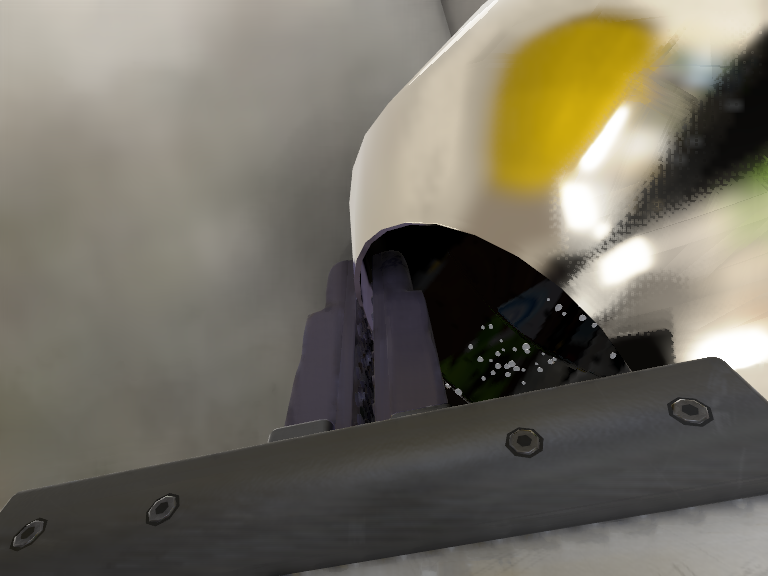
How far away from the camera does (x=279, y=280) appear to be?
178mm

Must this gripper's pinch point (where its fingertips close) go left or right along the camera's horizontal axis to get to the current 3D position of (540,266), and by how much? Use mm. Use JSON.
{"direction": "right", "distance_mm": 30}

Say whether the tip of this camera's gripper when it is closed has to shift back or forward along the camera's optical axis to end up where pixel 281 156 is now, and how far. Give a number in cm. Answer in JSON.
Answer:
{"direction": "forward", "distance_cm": 2.3}

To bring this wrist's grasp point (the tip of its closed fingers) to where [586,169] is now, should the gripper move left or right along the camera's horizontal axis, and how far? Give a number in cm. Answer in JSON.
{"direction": "right", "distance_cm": 3.6}

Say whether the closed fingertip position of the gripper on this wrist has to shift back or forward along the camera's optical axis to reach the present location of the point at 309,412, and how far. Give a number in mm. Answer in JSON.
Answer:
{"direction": "back", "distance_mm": 64}

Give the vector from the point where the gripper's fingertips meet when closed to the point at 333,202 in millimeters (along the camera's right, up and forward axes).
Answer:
(-18, 35, 40)

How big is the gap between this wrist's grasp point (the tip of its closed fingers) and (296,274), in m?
0.04

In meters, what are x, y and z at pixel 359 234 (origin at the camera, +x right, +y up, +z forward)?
(-0.006, 0.014, 0.112)

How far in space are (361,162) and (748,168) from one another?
81 mm

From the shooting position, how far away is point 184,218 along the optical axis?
15.4cm

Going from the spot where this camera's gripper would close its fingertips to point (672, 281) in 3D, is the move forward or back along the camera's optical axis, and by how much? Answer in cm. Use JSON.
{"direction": "back", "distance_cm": 8.6}

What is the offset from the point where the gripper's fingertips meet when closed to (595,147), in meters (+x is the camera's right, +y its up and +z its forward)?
(0.037, 0.020, -0.083)

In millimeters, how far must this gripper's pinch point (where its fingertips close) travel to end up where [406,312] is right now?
43

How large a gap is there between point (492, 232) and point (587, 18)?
1.63 inches

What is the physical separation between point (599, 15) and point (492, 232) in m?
0.04

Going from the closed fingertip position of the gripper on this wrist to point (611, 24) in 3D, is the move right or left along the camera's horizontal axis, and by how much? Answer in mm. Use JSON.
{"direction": "right", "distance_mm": 43}

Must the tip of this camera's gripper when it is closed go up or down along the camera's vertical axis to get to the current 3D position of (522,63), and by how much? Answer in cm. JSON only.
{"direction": "up", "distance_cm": 3.6}

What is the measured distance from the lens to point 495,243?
7.7cm

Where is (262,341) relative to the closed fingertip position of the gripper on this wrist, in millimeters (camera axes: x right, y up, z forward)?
(-44, -24, 22)

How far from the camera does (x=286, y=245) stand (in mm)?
179
